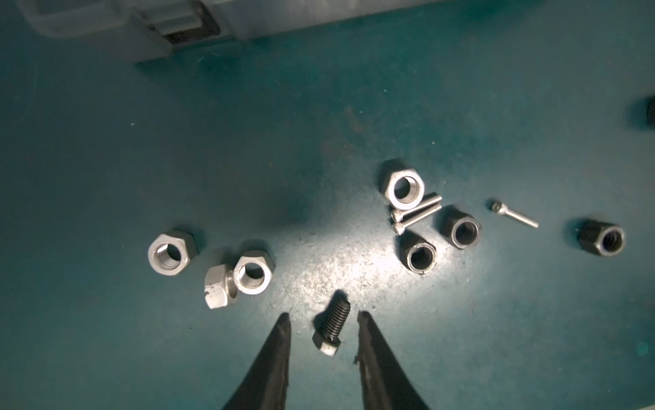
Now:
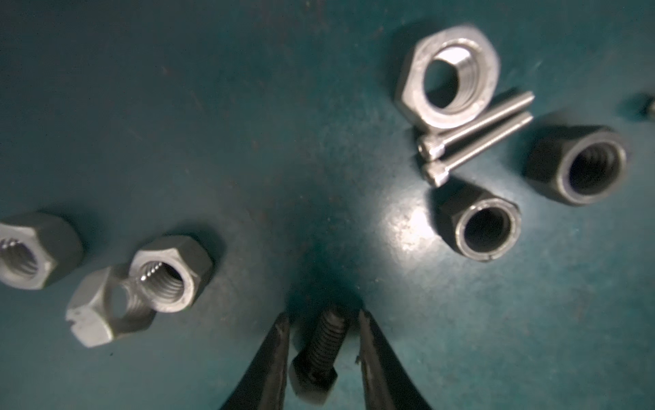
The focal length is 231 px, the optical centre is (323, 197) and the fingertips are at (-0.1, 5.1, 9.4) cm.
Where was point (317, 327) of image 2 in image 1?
[332, 309]
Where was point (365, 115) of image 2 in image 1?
[366, 197]
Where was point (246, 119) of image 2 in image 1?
[307, 192]
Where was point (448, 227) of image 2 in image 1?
[403, 255]
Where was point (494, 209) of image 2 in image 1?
[424, 248]
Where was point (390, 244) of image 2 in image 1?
[375, 263]
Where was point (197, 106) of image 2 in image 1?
[283, 184]
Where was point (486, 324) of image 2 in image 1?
[423, 313]
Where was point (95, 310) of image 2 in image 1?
[222, 286]
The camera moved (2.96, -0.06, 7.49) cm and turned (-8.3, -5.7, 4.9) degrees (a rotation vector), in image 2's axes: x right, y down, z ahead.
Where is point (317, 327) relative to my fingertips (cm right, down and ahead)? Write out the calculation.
In image 1: (332, 309)
Lens distortion: small, but non-square pixels can throw off triangulation
Depth ~ 9.1 cm
Right of the camera ~ -0.2 cm
Down from the camera ~ 4.8 cm
Offset = (right, down, depth) - fingertips = (-0.2, 4.8, 9.1) - (-0.1, 5.1, 9.4) = (-0.1, -0.3, -0.3) cm
If I closed now, would that point be between the fingertips? yes
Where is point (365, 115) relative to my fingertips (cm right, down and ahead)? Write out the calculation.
In image 1: (366, 197)
Lens distortion: small, but non-square pixels can throw off triangulation
Depth ~ 7.6 cm
Right of the camera ~ 1.4 cm
Down from the camera ~ -2.5 cm
Offset = (right, down, depth) - fingertips = (1.4, -2.5, 7.6) - (-0.1, 5.1, 9.4) = (1.5, -7.6, -1.8) cm
If I closed now, would that point be between the fingertips? no
